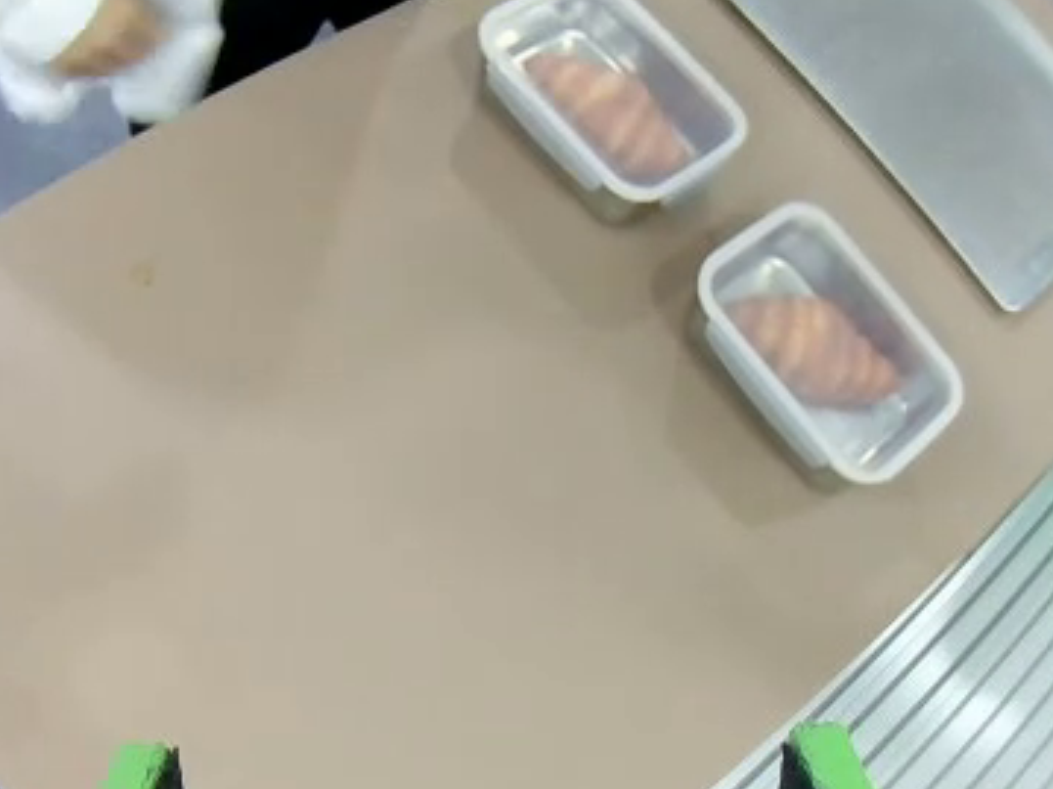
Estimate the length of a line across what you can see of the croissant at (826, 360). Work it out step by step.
Real span ≈ 10.9 cm
Endpoints: (767, 298), (870, 407)
Span in pixels = √((870 - 767)² + (407 - 298)²) = 150 px
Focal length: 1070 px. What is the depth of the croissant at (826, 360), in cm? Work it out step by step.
Depth = focal length · real span / span in pixels = 1070 · 10.9 / 150 = 77.8 cm
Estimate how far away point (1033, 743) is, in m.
0.845
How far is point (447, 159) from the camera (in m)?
0.749
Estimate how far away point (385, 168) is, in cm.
73.9
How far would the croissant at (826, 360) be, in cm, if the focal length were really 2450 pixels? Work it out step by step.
Depth = focal length · real span / span in pixels = 2450 · 10.9 / 150 = 178.0 cm
